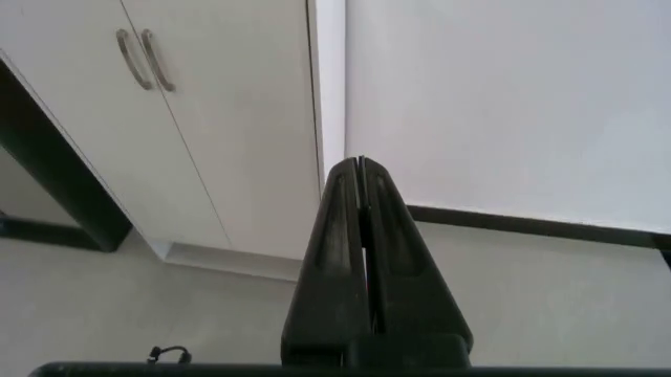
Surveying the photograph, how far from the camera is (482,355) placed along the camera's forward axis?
3.108 feet

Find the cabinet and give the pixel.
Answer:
(220, 125)
